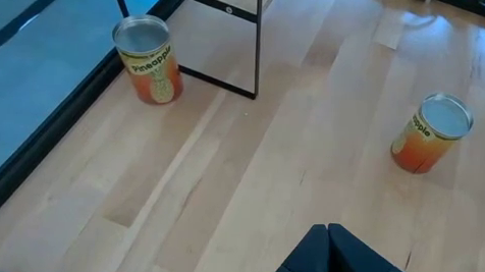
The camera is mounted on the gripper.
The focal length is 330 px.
Query: In the direction the fingers point, how far is the orange can seen at (x=440, y=122) ahead of the jaws? No need to be exact.
Result: 31 centimetres
Query: Which way is the orange can seen at (x=440, y=122) from the gripper, left or right?
Result: right
